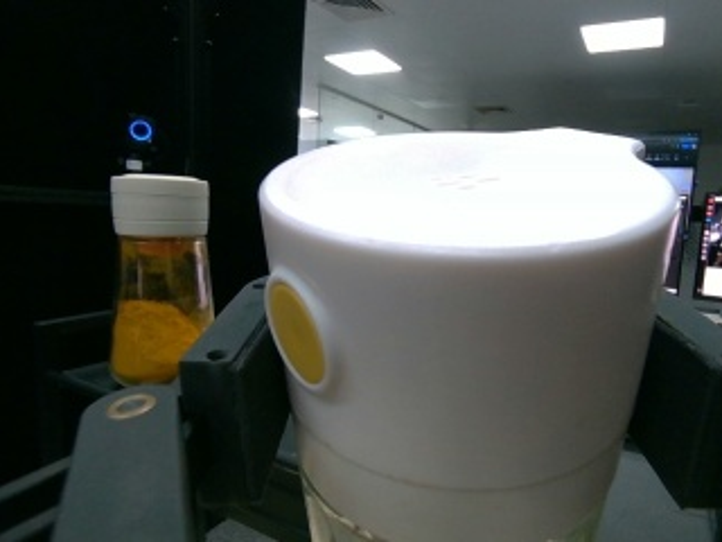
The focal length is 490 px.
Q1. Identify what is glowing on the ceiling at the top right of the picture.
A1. It is a bright rectangular ceiling light.

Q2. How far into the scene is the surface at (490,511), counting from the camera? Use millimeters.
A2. 65 millimeters

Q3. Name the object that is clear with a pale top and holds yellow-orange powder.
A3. A small jar of powder

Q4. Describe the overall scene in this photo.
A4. A dark gripper holds a container with a large white lid that has a yellow oval on its side. To the left, a small glass jar of yellow-orange powder stands in front of a black backdrop. Ceiling lights and computer screens can be seen in the room behind.

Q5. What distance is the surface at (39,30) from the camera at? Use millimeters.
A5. 1073 millimeters

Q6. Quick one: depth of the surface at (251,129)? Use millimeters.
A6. 1319 millimeters

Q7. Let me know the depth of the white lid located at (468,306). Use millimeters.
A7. 53 millimeters

